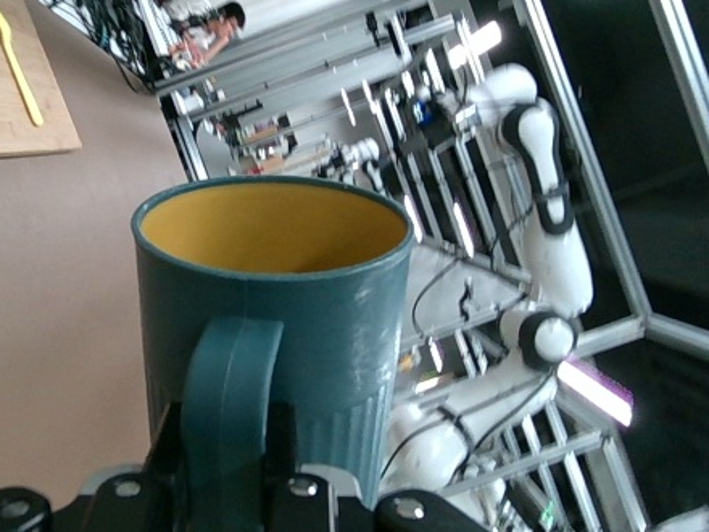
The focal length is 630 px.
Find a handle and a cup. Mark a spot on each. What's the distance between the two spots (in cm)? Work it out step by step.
Handle: pixel (236, 355), depth ≈ 13.5 cm
Cup: pixel (271, 276), depth ≈ 14.4 cm
Offset across the image ≈ 1.8 cm
Depth offset = 14.4 − 13.5 = 0.9 cm
Total distance = √(offset across the image² + depth offset²) = √(1.8² + 0.9²) = 2.0 cm
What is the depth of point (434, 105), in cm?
123.3
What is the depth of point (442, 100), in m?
1.225
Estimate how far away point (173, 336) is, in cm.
15.5
